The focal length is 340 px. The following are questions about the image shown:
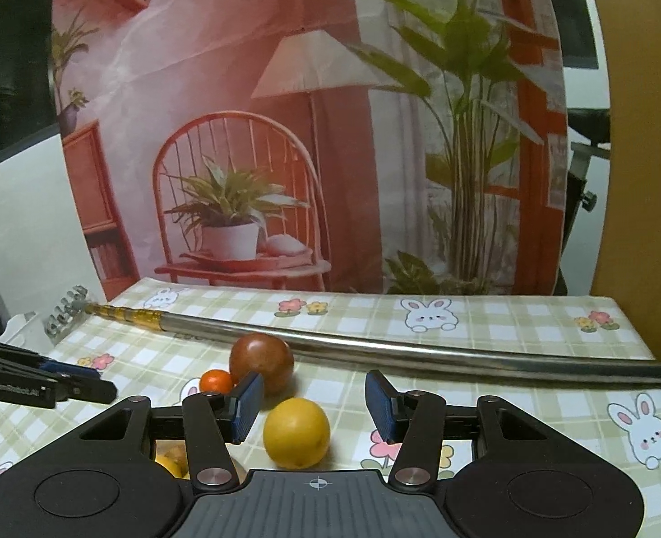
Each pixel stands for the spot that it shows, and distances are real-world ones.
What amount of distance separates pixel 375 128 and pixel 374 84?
0.274ft

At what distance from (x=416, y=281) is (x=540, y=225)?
0.936 ft

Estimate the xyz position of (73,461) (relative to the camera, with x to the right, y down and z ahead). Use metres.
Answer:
(-0.051, 0.037, 0.044)

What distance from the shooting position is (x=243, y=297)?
54.0 centimetres

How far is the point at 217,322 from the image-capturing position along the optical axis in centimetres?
41.8

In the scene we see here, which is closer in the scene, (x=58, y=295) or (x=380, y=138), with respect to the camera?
(x=380, y=138)

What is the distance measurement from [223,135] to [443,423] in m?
0.681

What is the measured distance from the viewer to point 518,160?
53.4 centimetres

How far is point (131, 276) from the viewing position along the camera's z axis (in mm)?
830

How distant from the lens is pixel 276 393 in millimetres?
320

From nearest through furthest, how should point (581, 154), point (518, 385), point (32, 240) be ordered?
point (518, 385)
point (581, 154)
point (32, 240)

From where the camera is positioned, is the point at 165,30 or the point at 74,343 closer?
the point at 74,343

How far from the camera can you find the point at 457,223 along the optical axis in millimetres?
612

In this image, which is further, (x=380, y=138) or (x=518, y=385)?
(x=380, y=138)

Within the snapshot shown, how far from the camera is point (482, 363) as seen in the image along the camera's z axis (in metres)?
0.302

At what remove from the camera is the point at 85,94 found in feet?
2.031

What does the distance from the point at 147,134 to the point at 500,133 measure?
28.92 inches

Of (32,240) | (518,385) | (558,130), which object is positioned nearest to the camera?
(518,385)

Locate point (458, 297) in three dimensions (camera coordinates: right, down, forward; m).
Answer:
(0.189, 0.039, 0.476)

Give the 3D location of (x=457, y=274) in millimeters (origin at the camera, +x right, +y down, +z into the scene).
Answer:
(257, 8, 654)

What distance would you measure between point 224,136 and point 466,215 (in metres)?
0.499

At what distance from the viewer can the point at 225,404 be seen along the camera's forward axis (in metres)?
0.096

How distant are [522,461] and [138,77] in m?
0.868
